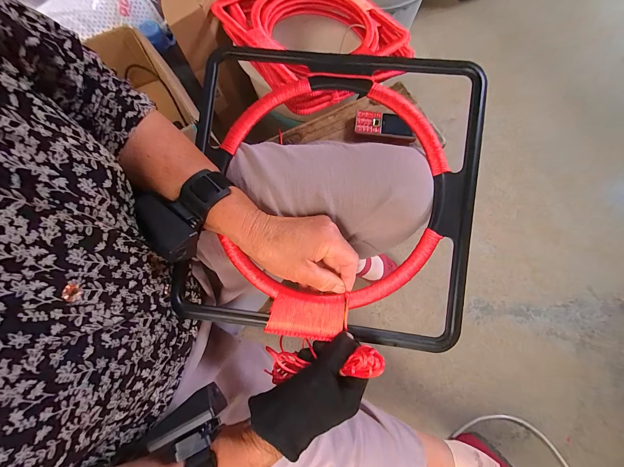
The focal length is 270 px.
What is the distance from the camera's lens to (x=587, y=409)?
0.69 m

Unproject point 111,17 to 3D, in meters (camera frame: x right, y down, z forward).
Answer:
(-0.464, -0.502, 0.617)

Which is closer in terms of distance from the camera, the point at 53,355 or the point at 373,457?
the point at 53,355

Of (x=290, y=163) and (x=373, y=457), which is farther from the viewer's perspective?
(x=373, y=457)

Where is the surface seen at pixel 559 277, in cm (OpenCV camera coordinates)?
(73.3, 13.1, 78.7)

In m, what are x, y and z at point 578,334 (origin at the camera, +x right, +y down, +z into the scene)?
(0.745, 0.283, 0.743)

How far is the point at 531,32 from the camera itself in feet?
3.06

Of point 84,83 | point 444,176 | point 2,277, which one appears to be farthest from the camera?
point 444,176

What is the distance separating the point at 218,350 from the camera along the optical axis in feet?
1.22

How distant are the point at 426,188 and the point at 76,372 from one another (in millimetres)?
333

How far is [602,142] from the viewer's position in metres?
0.90

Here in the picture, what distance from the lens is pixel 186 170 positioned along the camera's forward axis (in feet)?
0.87

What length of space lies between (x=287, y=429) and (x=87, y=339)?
18.4cm

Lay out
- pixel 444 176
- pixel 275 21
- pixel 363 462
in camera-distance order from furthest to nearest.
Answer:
1. pixel 275 21
2. pixel 363 462
3. pixel 444 176

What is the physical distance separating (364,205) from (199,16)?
630mm

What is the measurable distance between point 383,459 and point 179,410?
0.41 m

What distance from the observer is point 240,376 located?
0.39 metres

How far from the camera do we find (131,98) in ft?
0.84

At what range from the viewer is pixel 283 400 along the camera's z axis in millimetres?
265

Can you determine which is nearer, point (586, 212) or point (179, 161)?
point (179, 161)

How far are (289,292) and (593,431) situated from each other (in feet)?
3.07

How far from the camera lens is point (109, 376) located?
0.646ft

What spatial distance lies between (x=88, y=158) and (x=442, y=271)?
0.81 metres
